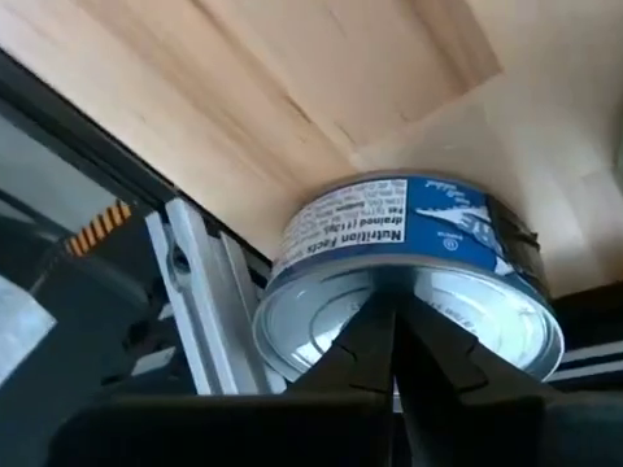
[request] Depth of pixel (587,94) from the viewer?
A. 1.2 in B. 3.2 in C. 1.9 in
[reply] B
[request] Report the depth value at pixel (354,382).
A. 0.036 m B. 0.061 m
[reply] B
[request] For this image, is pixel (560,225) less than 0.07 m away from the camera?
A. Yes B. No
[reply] B
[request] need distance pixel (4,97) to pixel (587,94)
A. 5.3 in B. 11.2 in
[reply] A
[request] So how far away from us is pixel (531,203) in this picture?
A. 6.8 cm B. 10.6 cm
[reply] B
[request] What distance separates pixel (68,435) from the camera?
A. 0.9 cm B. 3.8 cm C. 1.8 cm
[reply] B
